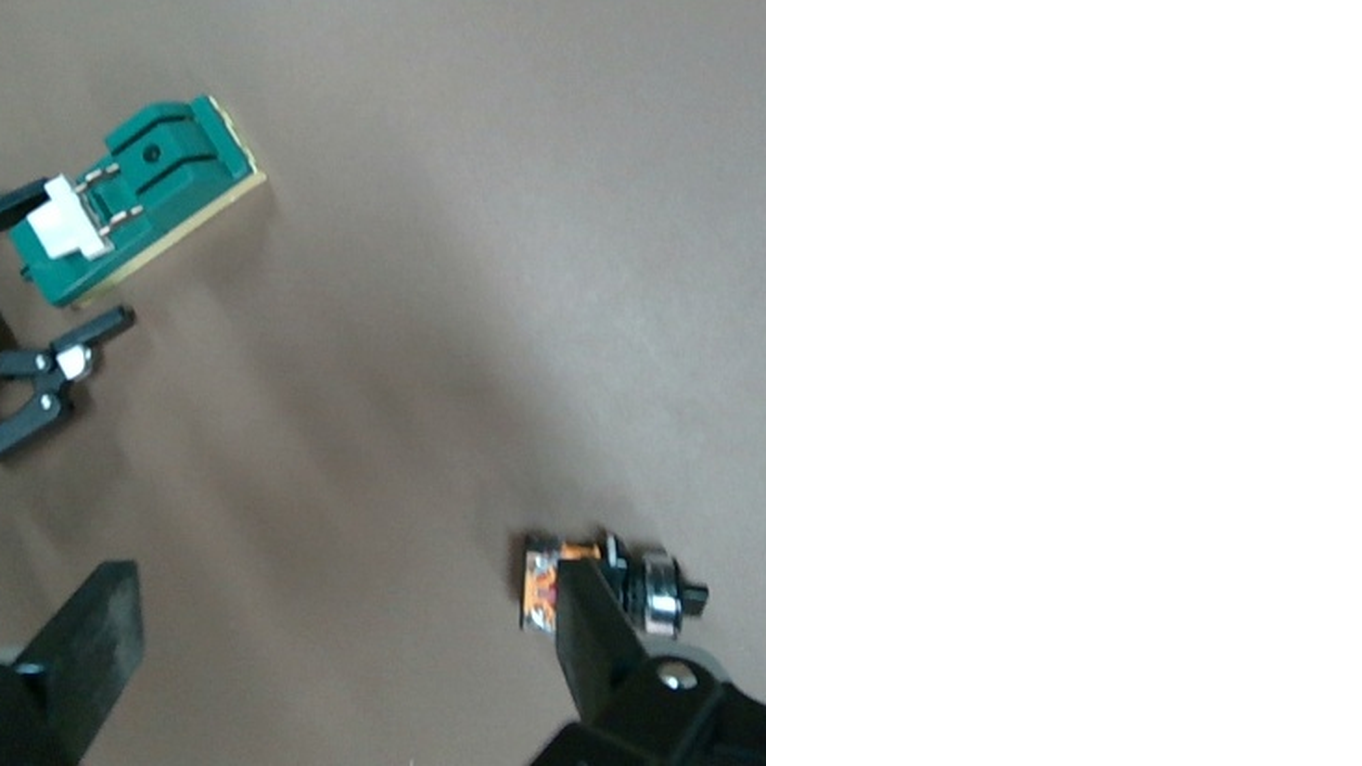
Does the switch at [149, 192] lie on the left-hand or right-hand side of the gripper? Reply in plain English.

Confirmed: left.

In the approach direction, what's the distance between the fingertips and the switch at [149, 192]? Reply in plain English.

16.6cm ahead.

